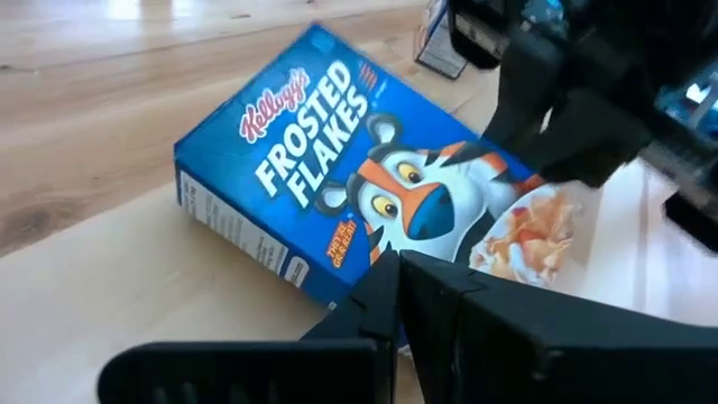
[request] Do you know how wide the blue box at 334,173 is, in cm? Answer in JSON.
[reply] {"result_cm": 8.8}
